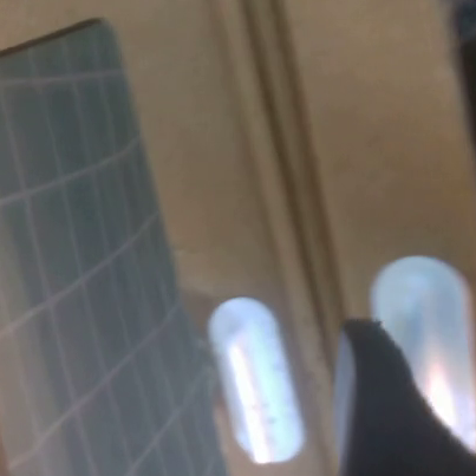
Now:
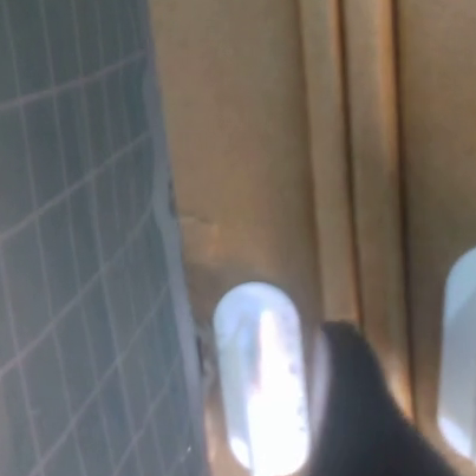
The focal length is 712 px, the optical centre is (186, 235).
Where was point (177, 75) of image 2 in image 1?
[159, 141]
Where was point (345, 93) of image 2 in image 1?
[284, 142]
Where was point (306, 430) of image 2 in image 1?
on the gripper
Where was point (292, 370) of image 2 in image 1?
[276, 367]
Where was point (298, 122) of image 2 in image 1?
[252, 167]
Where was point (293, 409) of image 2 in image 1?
[279, 399]
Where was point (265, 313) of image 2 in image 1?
[249, 322]
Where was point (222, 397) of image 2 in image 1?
[223, 395]
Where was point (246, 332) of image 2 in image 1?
[233, 338]
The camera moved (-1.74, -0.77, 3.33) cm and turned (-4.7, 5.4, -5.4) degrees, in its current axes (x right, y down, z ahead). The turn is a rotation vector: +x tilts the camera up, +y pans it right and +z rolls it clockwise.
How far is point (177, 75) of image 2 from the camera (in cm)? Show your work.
Match in image 1: (159, 141)
Lens distortion: small
Corrected for the turn = (159, 141) rotated by (4.7, -5.4, 5.4) degrees = (103, 74)
Disparity in x = 103 - 177 = -74 px
Pixels from centre = 103 - 186 = -83 px
Depth = (focal length * move right - pixels from centre * move ahead) / disparity = (712 * (-1.74) - (-83) * 3.33) / (-74) = (-1238.88 - (-276.39)) / (-74) = -962.49 / (-74) = 13.0 cm
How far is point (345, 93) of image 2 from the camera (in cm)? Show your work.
Match in image 1: (284, 142)
Lens distortion: small
Corrected for the turn = (284, 142) rotated by (4.7, -5.4, 5.4) degrees = (228, 90)
Disparity in x = 228 - 345 = -117 px
Pixels from centre = 228 - 186 = 42 px
Depth = (focal length * move right - pixels from centre * move ahead) / disparity = (712 * (-1.74) - 42 * 3.33) / (-117) = (-1238.88 - 139.86) / (-117) = -1378.74 / (-117) = 11.8 cm
